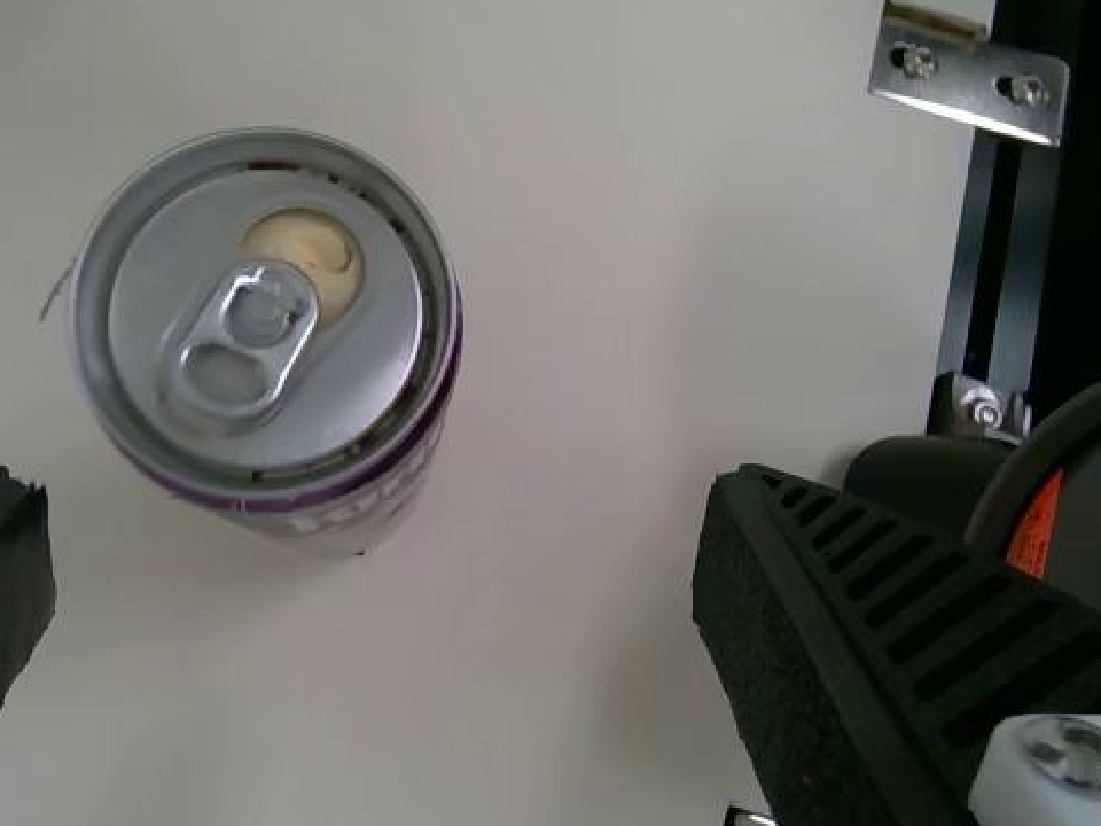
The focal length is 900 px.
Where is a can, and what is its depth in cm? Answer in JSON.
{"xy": [264, 299], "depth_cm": 12.7}
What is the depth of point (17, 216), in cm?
28.4
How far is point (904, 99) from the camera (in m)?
0.31
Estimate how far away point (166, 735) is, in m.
0.26
